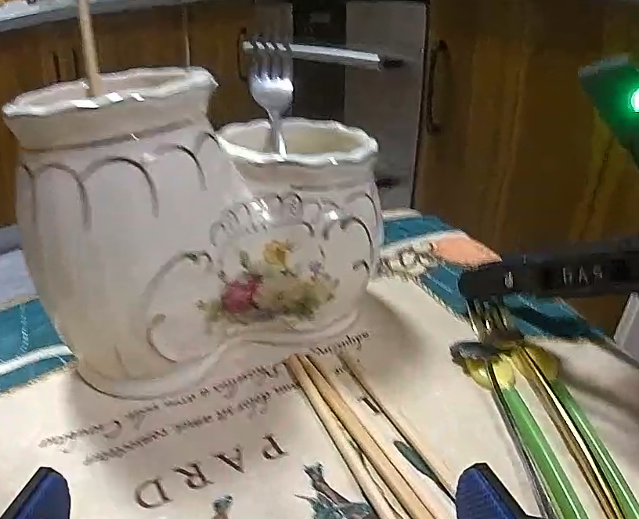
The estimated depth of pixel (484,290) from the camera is 259 millimetres.
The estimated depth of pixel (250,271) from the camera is 204 millimetres.
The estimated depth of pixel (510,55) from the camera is 566 millimetres.
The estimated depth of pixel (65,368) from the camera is 211 millimetres.
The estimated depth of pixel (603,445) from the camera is 184 millimetres.
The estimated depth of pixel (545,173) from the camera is 571 millimetres.
